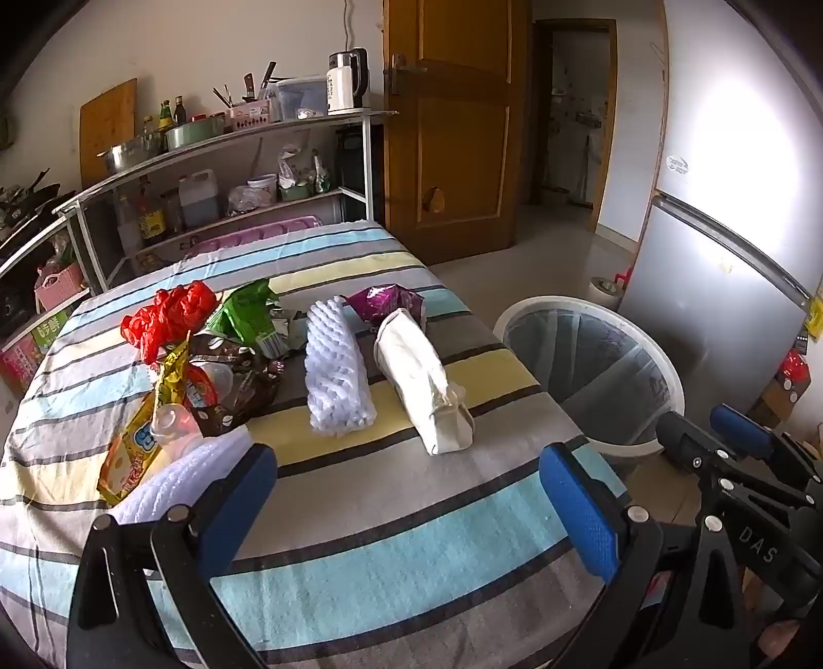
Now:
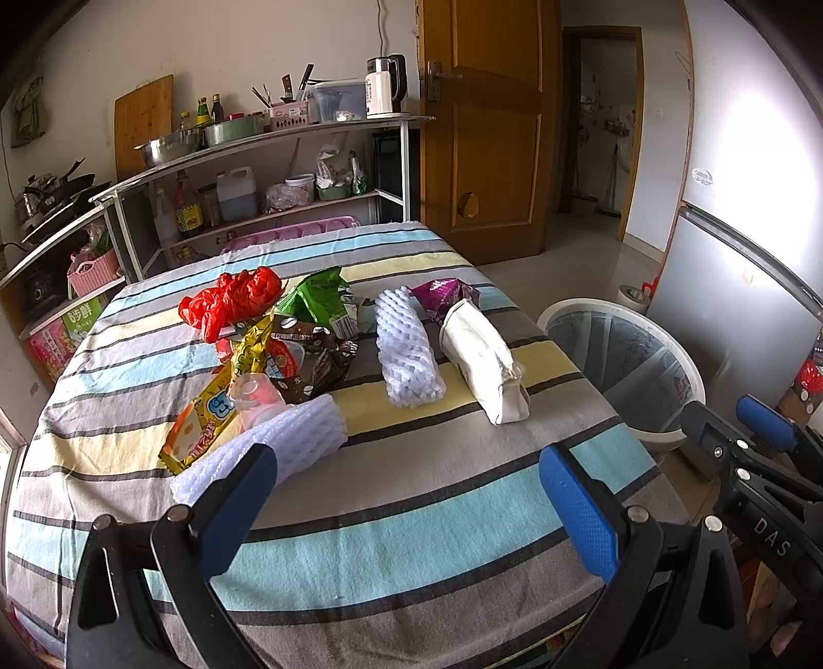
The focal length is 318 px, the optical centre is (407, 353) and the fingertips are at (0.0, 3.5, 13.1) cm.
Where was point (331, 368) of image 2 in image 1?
[255, 393]
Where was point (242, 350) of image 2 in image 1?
[162, 379]
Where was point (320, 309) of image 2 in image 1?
[245, 327]
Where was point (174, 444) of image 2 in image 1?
[107, 478]
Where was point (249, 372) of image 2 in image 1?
[170, 403]
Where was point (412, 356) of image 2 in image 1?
[336, 380]
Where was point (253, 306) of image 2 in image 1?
[188, 324]
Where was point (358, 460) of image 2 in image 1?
[281, 497]
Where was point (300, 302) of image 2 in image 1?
[227, 320]
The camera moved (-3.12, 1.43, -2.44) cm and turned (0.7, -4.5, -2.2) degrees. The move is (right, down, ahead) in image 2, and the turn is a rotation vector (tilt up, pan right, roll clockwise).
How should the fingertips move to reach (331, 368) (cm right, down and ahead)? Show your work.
Match in image 1: (255, 393)
Lens distortion: too large to triangulate
Depth ≈ 22.3 cm
Right of the camera ≈ -5.5 cm
Down from the camera ≈ 1.1 cm
Offset = (right, down, depth) - fingertips = (-5.5, 1.1, 22.3) - (0.0, 3.5, 13.1) = (-5.5, -2.4, 9.2) cm
Between the fingers? no
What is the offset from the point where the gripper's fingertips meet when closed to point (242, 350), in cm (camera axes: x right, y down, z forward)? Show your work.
Match in image 1: (162, 379)
Lens distortion: too large to triangulate
Depth ≈ 18.6 cm
Right of the camera ≈ -10.7 cm
Down from the camera ≈ -0.2 cm
Offset = (right, down, depth) - fingertips = (-10.7, -0.2, 18.6) - (0.0, 3.5, 13.1) = (-10.7, -3.7, 5.5) cm
Between the fingers? no
